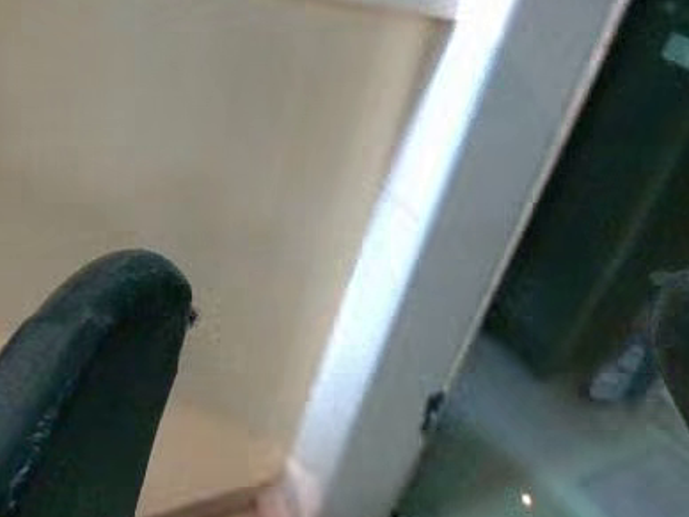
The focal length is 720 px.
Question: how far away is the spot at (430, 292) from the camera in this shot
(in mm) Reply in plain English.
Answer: 789 millimeters.

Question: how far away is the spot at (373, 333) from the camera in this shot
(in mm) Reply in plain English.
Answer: 788 millimeters.

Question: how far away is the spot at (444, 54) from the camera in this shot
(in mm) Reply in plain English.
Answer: 655 millimeters.

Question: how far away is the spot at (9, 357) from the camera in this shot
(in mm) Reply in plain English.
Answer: 71 millimeters.

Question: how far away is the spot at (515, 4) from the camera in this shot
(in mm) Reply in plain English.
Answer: 621 millimeters.

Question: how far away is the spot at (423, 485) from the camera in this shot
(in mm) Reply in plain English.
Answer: 1126 millimeters.

